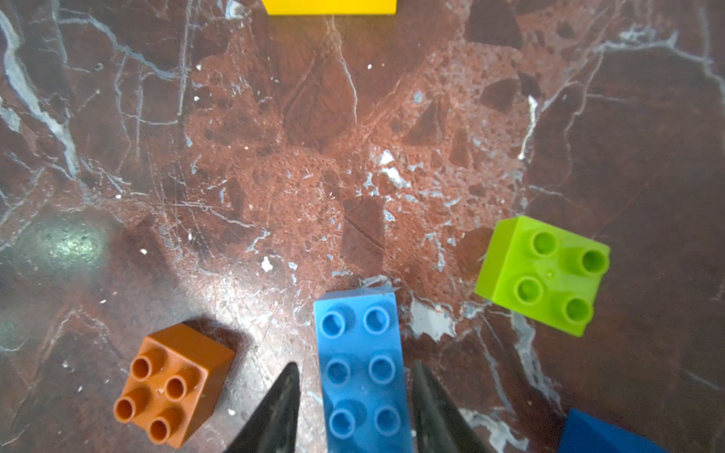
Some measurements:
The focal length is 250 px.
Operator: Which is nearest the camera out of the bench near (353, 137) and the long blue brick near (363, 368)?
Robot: long blue brick
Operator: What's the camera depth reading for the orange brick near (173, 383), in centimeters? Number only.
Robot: 10.2
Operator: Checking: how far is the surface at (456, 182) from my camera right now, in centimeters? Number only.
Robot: 11.5
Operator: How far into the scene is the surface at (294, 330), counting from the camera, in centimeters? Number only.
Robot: 11.8
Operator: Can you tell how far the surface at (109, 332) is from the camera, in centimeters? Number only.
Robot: 12.8
